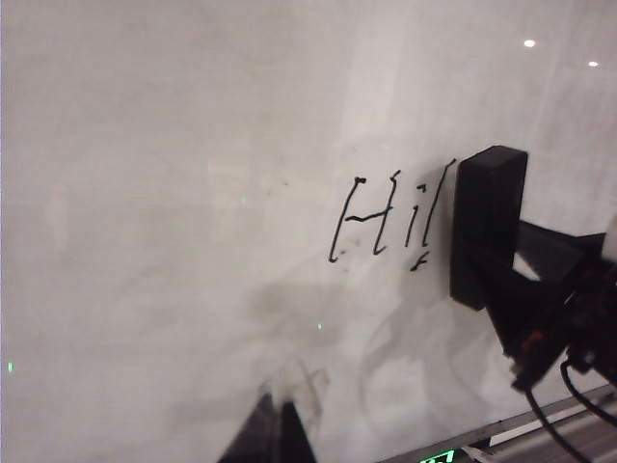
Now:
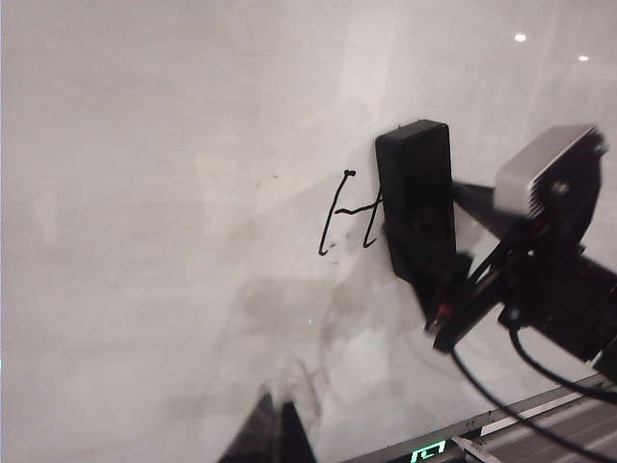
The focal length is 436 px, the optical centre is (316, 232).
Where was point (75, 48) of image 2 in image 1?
[88, 55]
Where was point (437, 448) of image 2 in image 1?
[445, 457]
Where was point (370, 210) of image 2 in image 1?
[380, 218]
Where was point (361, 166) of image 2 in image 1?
[371, 173]
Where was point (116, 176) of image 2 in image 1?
[127, 181]
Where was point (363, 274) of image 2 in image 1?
[372, 281]
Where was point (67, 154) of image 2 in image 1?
[80, 160]
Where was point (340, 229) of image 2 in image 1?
[350, 236]
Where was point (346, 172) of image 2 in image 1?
[356, 179]
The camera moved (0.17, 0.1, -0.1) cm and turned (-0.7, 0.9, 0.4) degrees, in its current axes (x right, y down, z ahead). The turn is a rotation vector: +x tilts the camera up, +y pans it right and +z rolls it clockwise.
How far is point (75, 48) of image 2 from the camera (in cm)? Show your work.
In image 1: (88, 55)
Lens distortion: small
Corrected for the turn = (88, 55) rotated by (0.7, -0.9, -0.4) degrees = (77, 49)
Disparity in x = 77 − 75 = 2 px, too small to triangulate
Depth by eye ≈ 22.5 cm
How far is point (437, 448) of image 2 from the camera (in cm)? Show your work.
In image 1: (445, 457)
Lens distortion: small
Corrected for the turn = (445, 457) rotated by (0.7, -0.9, -0.4) degrees = (438, 448)
Disparity in x = 438 − 437 = 1 px, too small to triangulate
Depth by eye ≈ 48.1 cm
